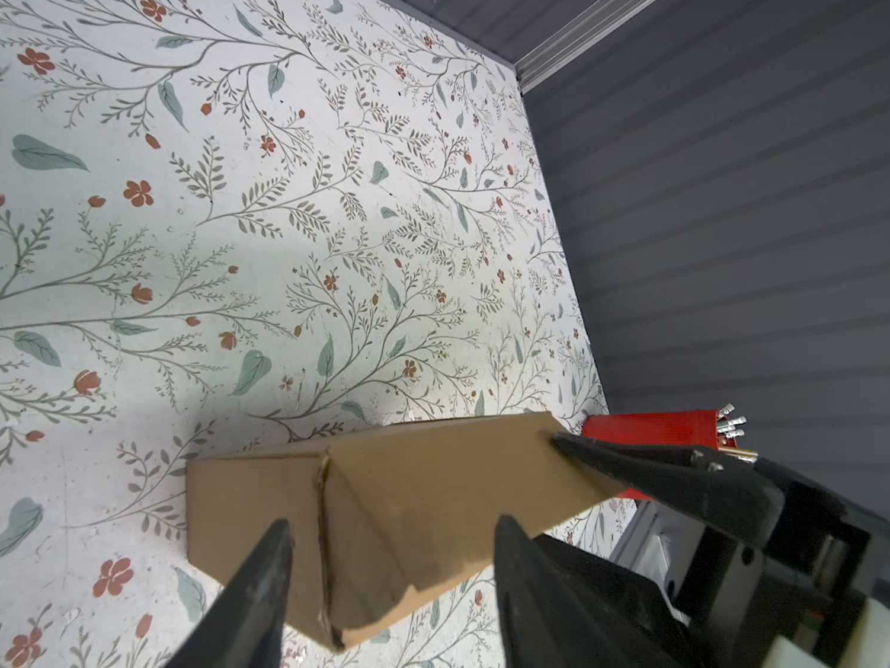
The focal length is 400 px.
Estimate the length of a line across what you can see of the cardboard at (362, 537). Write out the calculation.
Real size ≈ 20.8 cm
Edges: (196, 566), (615, 495)
Apparent size = √((615 − 196)² + (566 − 495)²) = 425 px
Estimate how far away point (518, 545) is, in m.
0.082
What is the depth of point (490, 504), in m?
0.138
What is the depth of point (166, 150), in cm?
26.5
